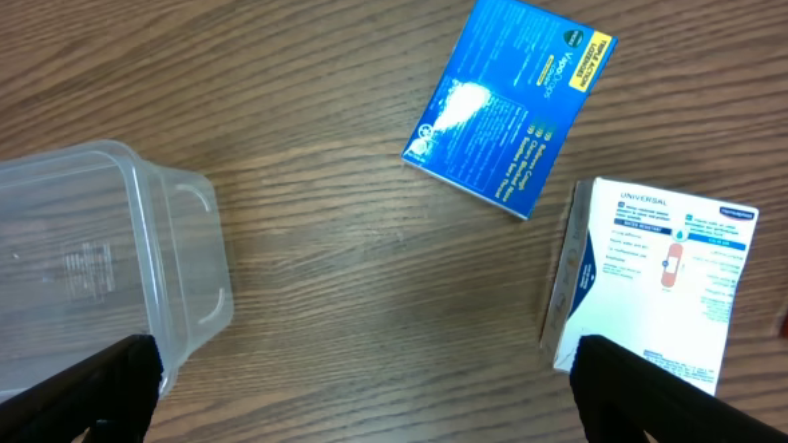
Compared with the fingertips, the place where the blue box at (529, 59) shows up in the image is higher.
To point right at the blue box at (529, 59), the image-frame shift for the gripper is up.
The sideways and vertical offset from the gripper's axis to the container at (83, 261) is 21.0 cm to the left and 10.6 cm down.
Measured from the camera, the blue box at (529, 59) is 24.6 cm away.
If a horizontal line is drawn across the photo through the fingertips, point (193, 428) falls below it.
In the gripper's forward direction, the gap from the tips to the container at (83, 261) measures 20.3 cm.
